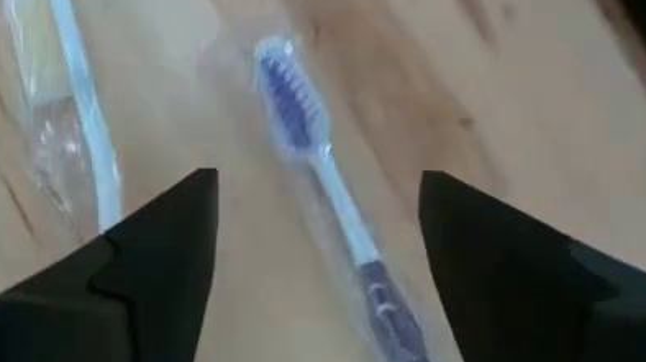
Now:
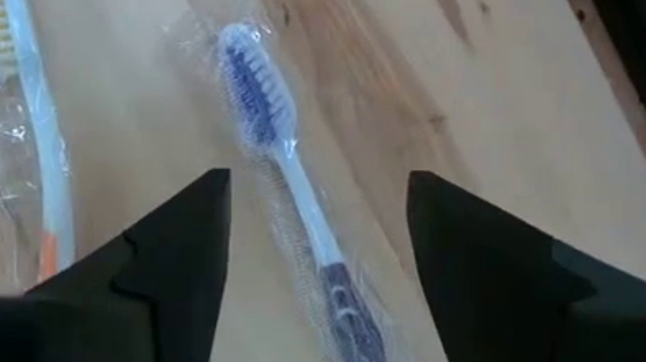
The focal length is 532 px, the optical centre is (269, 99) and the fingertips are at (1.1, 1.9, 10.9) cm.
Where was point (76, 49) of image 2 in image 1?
[123, 69]
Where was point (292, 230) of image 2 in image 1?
[331, 230]
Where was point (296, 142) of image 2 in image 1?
[330, 147]
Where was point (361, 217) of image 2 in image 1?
[396, 216]
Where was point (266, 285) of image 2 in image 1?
[307, 282]
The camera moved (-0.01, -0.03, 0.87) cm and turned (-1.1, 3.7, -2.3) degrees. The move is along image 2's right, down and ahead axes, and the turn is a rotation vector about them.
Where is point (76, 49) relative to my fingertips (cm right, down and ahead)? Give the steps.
Match in image 1: (123, 69)
Lens distortion: small
With the camera's turn undone = (123, 69) rotated by (1.1, -3.7, 2.3) degrees = (87, 51)
Parallax in x = 87 - 76 = 11 px
Pixels from centre = 87 - 269 = -182 px
Depth = (focal length * move right - pixels from centre * move ahead) / parallax = (532 * (-0.01) - (-182) * 0.87) / 11 = (-5.32 - (-158.34)) / 11 = 153.02 / 11 = 13.9 cm
Right of the camera = (x - centre x) * depth / focal length = (76 - 269) * 13.9 / 532 = -5.0 cm
Down from the camera = (y - centre y) * depth / focal length = (49 - 99) * 13.9 / 532 = -1.3 cm
Offset = (right, down, depth) - fingertips = (-5.0, -1.3, 13.9) - (1.1, 1.9, 10.9) = (-6.1, -3.2, 3.0) cm
Is that point where the fingertips would close? no
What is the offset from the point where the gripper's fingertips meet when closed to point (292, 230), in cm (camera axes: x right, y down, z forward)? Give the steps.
Match in image 1: (331, 230)
Lens distortion: small, but the shift is too small to rely on once the turn is undone
Estimated depth ~ 13.7 cm
Right of the camera = (x - centre x) * depth / focal length = (292 - 269) * 13.7 / 532 = 0.6 cm
Down from the camera = (y - centre y) * depth / focal length = (230 - 99) * 13.7 / 532 = 3.4 cm
Offset = (right, down, depth) - fingertips = (0.6, 3.4, 13.7) - (1.1, 1.9, 10.9) = (-0.5, 1.5, 2.8) cm
Is that point where the fingertips would close? no
